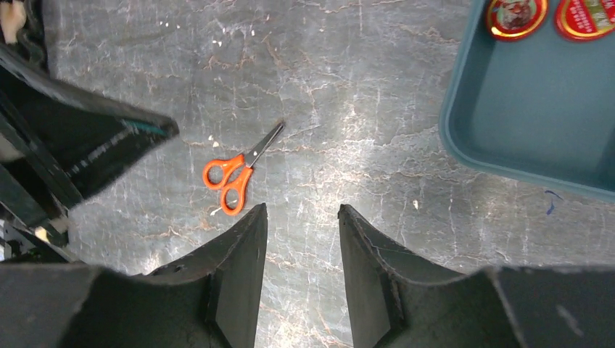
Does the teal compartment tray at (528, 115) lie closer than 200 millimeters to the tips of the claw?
Yes.

